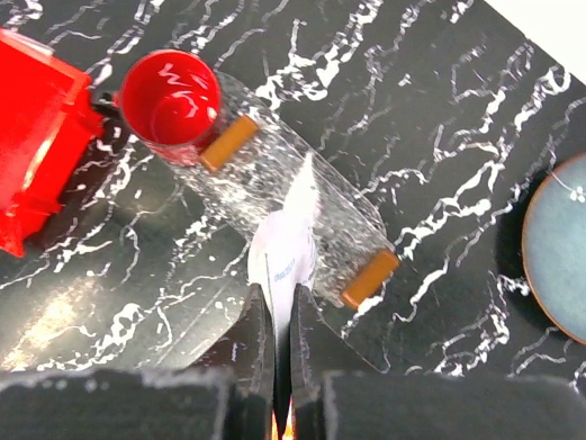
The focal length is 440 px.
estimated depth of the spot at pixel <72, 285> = 447 mm.
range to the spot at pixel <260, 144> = 397 mm.
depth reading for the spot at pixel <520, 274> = 472 mm.
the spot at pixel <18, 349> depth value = 438 mm.
